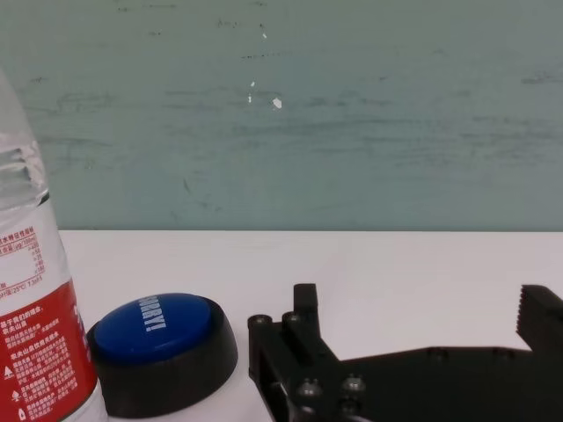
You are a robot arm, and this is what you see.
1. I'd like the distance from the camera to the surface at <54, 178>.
0.574 metres
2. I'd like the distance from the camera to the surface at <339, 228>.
0.509 metres
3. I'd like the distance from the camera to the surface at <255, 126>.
0.493 metres
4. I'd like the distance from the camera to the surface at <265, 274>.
0.432 metres
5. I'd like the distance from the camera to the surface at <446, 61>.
0.431 metres
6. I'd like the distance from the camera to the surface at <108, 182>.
0.558 metres
